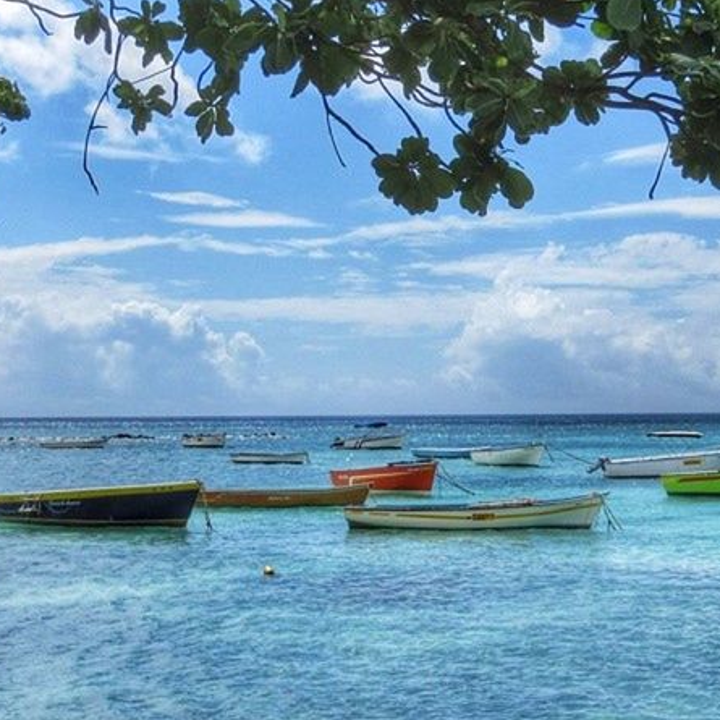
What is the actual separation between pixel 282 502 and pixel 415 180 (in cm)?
3367

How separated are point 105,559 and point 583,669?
47.5 feet

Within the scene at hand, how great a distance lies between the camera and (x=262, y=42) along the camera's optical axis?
3620 millimetres

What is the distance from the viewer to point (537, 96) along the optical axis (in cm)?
365

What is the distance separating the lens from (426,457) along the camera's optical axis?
68.3 m

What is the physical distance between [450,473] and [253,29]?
56833 mm

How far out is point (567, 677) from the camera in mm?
14463

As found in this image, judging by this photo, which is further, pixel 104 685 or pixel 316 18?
pixel 104 685

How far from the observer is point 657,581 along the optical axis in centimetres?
2208

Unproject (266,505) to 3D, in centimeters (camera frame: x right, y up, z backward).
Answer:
(-284, -442, -3714)

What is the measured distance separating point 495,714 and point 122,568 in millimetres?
13783

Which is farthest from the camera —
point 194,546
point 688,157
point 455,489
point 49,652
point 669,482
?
point 455,489

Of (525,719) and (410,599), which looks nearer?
(525,719)

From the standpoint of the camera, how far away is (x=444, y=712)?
1300 cm

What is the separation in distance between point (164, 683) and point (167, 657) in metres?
1.48

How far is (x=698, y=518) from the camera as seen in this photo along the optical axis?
3382cm

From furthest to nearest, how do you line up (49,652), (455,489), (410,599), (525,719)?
(455,489) > (410,599) > (49,652) > (525,719)

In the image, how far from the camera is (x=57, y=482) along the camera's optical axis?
55613mm

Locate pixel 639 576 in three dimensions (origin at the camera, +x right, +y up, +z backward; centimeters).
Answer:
(528, -409, -2273)

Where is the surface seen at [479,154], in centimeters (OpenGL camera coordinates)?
(37, 64, -375)

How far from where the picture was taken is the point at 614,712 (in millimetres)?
12853

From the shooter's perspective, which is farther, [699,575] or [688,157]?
[699,575]

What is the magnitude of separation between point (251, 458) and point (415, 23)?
64.5 m
